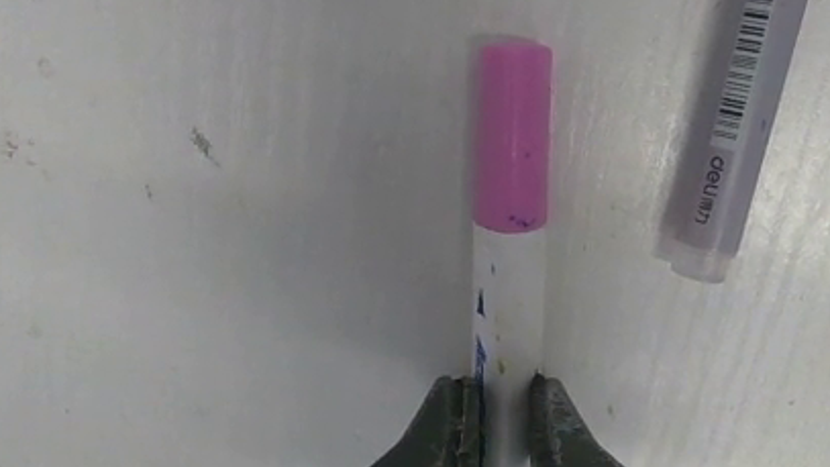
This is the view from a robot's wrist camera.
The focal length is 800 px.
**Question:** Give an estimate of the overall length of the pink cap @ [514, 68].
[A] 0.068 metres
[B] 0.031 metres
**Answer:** [B]

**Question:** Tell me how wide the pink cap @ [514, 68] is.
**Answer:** 0.012 metres

